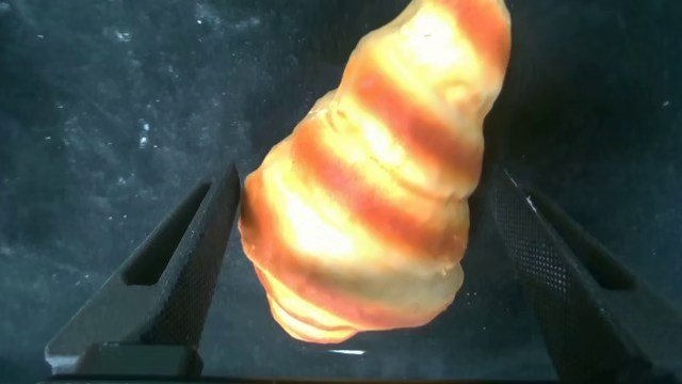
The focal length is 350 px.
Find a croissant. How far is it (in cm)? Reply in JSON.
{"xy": [373, 181], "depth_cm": 9.1}
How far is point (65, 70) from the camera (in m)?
0.122
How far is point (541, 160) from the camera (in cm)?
12.5
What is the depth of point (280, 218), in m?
0.104
